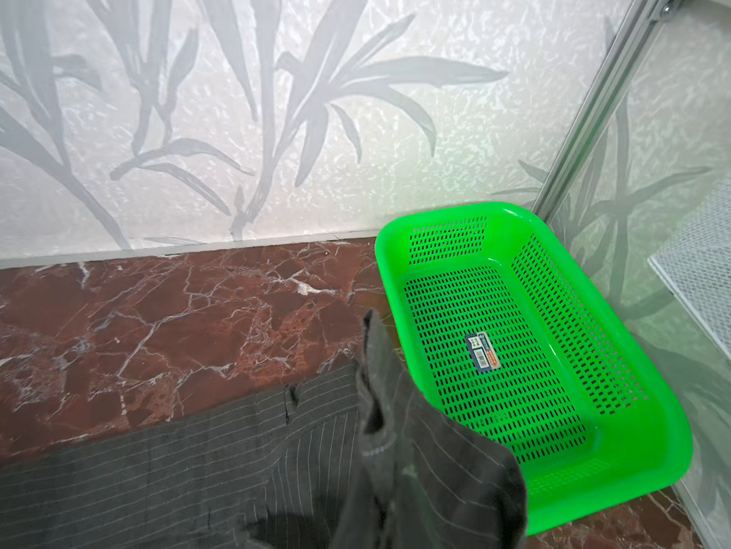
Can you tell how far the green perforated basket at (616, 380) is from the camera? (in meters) 0.357
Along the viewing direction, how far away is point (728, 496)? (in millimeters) 337
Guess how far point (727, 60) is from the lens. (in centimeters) 31.1
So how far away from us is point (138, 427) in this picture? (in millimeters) 405
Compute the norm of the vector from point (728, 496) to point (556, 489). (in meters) 0.245
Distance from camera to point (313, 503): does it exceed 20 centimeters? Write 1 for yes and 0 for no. 1
